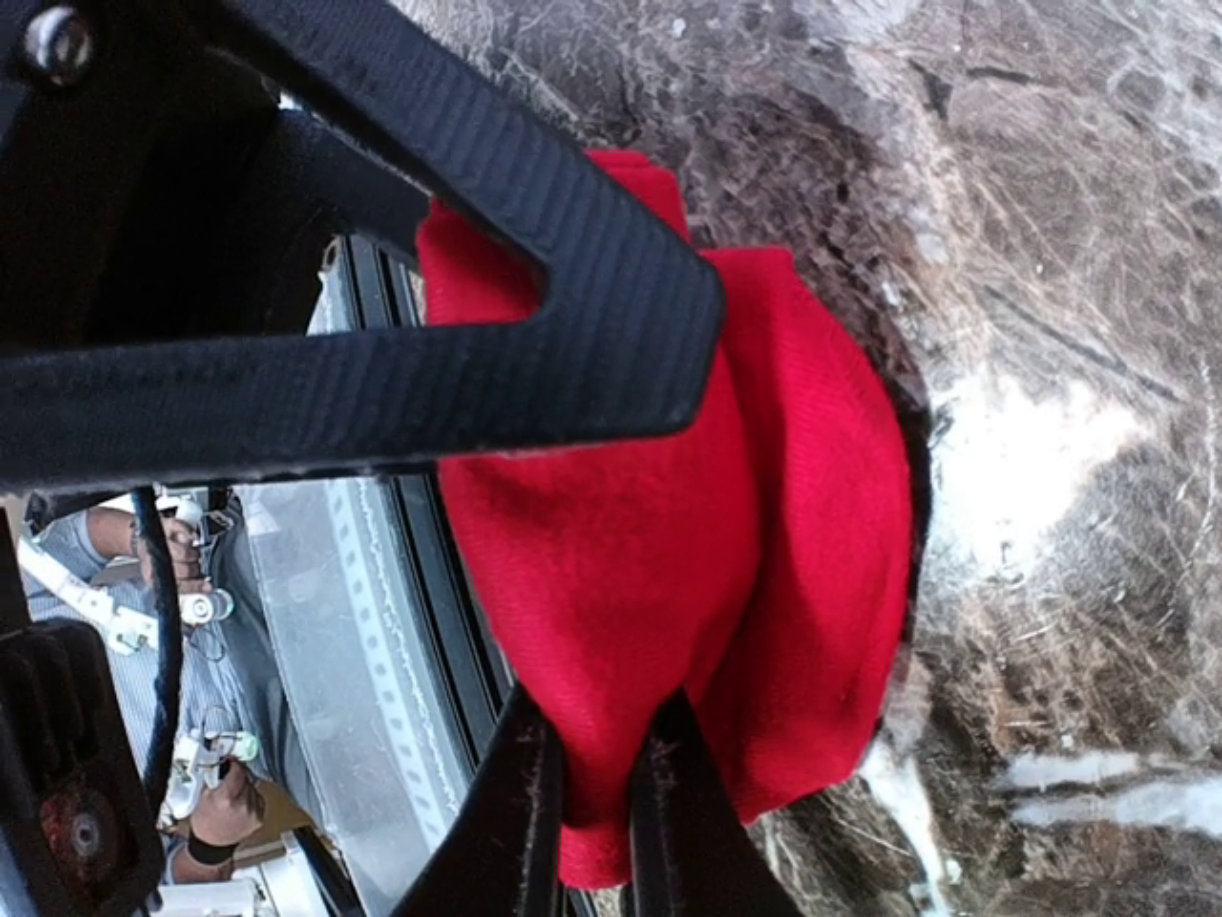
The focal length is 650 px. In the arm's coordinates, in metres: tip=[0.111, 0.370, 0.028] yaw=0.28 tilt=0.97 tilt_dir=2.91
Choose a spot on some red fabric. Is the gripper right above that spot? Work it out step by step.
Red fabric: at (722, 558)
Spot straight below the gripper: (707, 648)
Error right in the image ≈ 0.014 m
Error up in the image ≈ 0.021 m
Image right, in the arm's axes = (cos(yaw), sin(yaw)) = (cos(0.28), sin(0.28)) = (0.961, 0.276)
Image up, in the arm's axes = (-sin(yaw), cos(yaw)) = (-0.276, 0.961)
Move = error right × image right + error up × image up = 0.014 × (0.961, 0.276) + 0.021 × (-0.276, 0.961) = (0.008, 0.024) m
Target = tip + move = (0.111, 0.370) + (0.008, 0.024) = (0.119, 0.394) m
Distance to move = √(0.008² + 0.024²) = 0.025 m
Lined up (within 0.02 m)? 0.025 ≥ 0.02, so no
